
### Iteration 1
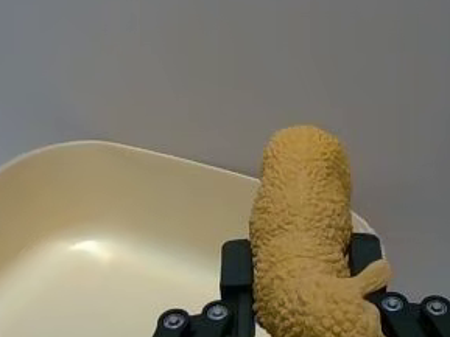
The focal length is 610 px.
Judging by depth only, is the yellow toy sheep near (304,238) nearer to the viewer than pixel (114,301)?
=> yes

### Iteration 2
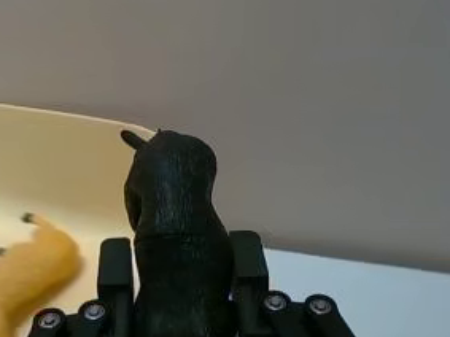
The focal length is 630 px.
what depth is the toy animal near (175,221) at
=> 16.3cm from the camera.
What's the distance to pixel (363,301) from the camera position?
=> The camera is 34.3cm from pixel (363,301).
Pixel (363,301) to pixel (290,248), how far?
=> It comes to 5.8cm.
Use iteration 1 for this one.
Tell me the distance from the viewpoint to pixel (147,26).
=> Pixel (147,26) sits about 37.0cm away.
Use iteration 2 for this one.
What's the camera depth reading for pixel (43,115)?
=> The camera is 34.5cm from pixel (43,115).
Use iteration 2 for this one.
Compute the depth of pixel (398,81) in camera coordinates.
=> Estimated at 30.7cm.
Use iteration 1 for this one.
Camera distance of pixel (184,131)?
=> Close to 40.0cm.
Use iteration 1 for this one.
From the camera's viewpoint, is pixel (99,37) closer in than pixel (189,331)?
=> no
